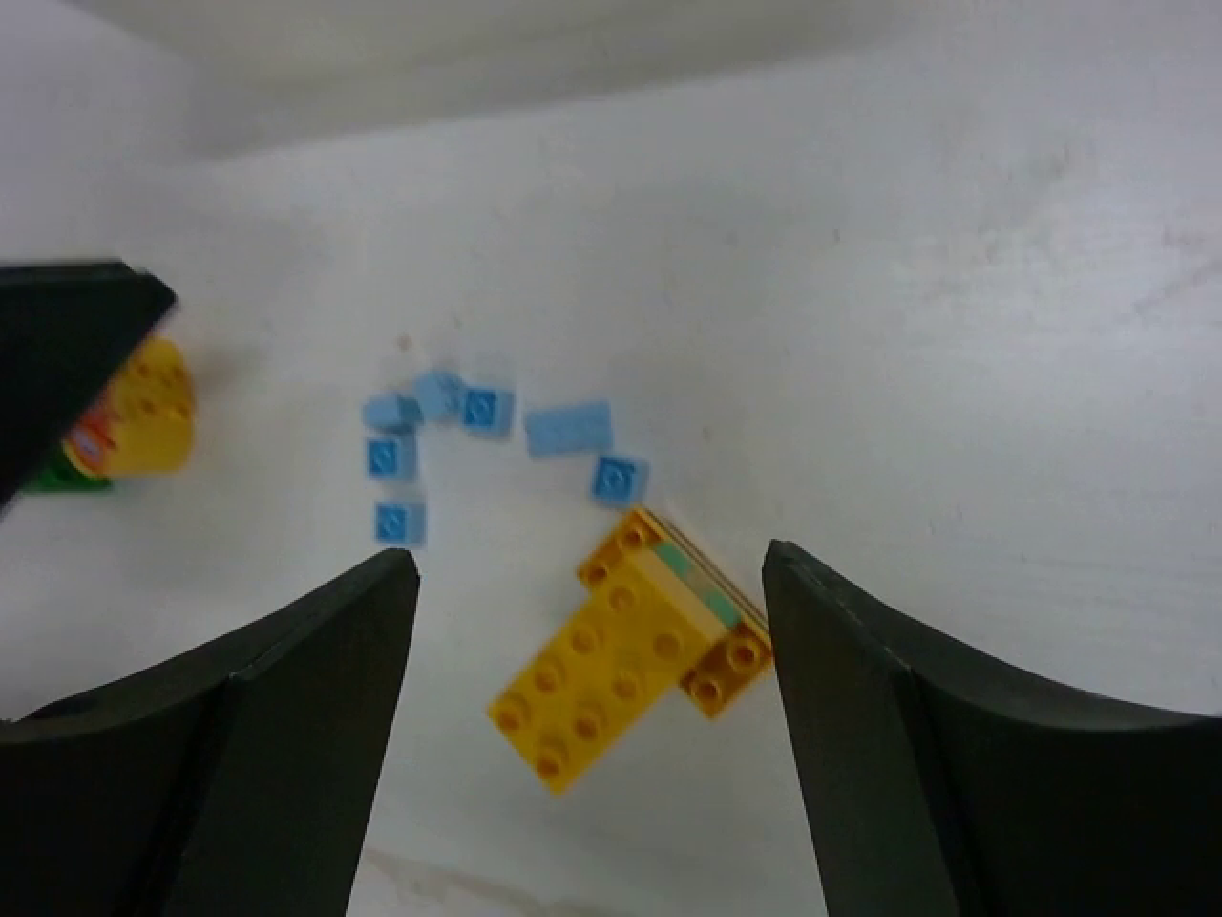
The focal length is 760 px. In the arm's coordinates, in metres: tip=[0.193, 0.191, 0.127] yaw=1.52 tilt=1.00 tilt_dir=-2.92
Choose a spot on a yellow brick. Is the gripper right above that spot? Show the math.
Yellow brick: at (642, 629)
Spot straight below the gripper: (725, 541)
Offset right in the image ≈ -0.008 m
Offset up in the image ≈ -0.020 m
Image right, in the arm's axes = (cos(yaw), sin(yaw)) = (cos(1.52), sin(1.52)) = (0.051, 0.999)
Image up, in the arm's axes = (-sin(yaw), cos(yaw)) = (-0.999, 0.051)
Move = offset right × image right + offset up × image up = -0.008 × (0.051, 0.999) + (-0.020) × (-0.999, 0.051) = (0.020, -0.009) m
New position = tip + move = (0.193, 0.191) + (0.020, -0.009) = (0.213, 0.182) m
Distance to move = √(0.020² + (-0.009)²) = 0.022 m
Lined up (within 0.02 m)? 0.022 ≥ 0.02, so no
